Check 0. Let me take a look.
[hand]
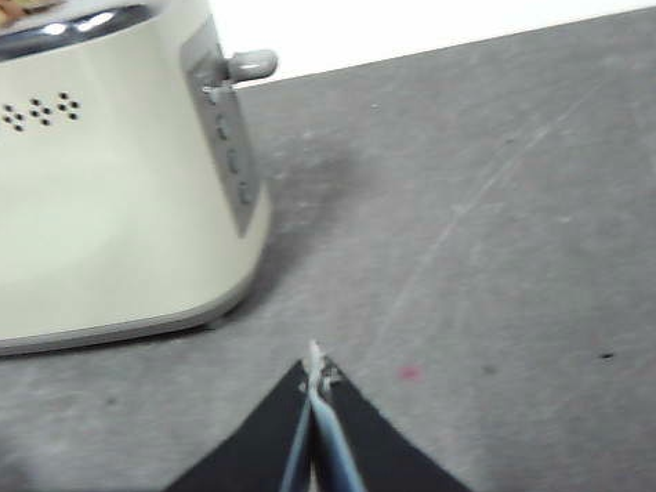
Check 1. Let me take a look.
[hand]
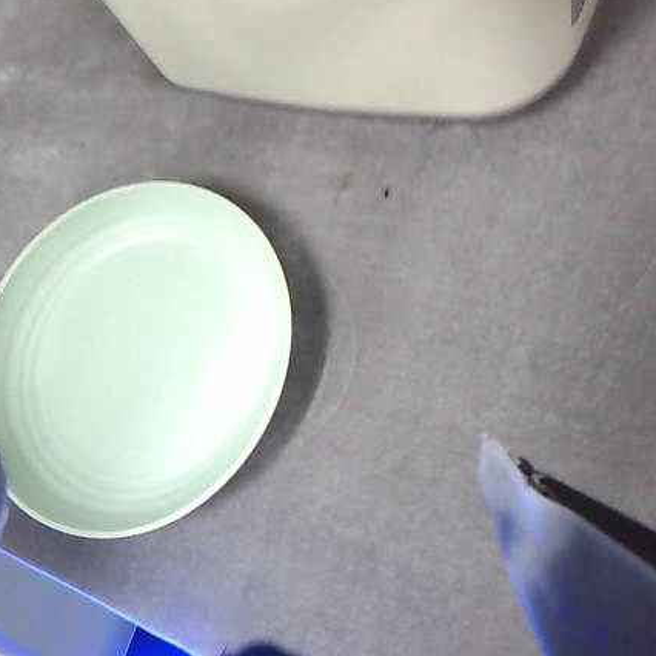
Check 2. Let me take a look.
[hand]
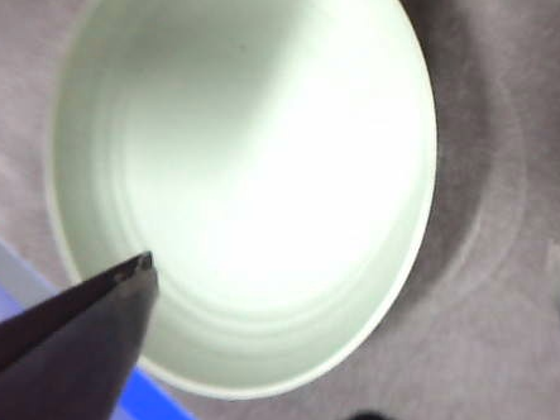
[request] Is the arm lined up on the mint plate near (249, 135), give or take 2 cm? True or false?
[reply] False.
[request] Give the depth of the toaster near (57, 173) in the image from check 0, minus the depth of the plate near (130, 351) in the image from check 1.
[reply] -9.6 cm.
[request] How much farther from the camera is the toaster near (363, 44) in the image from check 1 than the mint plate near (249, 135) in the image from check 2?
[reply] 6.3 cm.
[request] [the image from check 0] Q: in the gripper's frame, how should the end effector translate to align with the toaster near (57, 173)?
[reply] 12.3 cm left, 0.1 cm up.
